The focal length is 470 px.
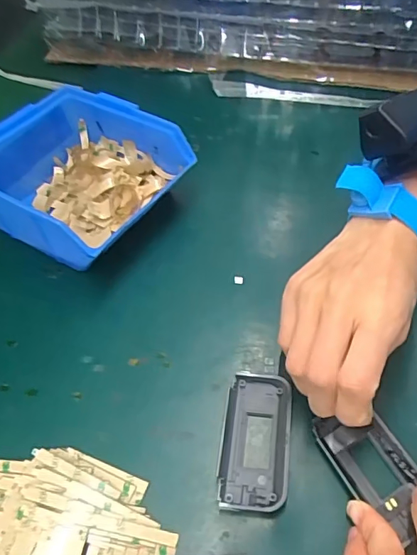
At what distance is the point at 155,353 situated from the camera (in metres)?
0.32

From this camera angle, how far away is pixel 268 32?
1.597ft

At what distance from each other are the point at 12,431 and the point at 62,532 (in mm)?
72

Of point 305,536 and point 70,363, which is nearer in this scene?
point 305,536

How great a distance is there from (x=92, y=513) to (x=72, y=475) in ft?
0.08

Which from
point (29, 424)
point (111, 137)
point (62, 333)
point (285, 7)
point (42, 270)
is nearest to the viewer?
point (29, 424)

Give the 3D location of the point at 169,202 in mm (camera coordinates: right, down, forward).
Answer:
(-32, -64, 403)

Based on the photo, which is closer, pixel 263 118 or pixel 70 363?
pixel 70 363

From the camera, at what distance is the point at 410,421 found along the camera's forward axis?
0.907 feet

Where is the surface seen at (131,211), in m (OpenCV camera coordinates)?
(-0.058, -0.051, 0.366)

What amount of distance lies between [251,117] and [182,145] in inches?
5.96

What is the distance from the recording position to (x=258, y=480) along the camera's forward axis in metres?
0.26

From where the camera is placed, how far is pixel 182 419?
28.8 cm

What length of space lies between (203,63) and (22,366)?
38.2 cm

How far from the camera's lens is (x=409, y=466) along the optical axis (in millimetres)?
251

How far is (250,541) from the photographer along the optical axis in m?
0.25

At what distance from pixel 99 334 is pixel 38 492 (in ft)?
0.33

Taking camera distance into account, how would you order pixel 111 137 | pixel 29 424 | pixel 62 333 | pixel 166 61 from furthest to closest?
pixel 166 61 → pixel 111 137 → pixel 62 333 → pixel 29 424

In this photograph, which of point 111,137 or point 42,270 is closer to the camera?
point 42,270

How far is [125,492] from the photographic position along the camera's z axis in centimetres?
26.4

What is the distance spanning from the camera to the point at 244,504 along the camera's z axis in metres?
0.25

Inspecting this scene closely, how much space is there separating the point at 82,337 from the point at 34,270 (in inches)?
2.96

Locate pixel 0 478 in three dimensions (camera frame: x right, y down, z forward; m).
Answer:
(-0.110, 0.107, 0.269)
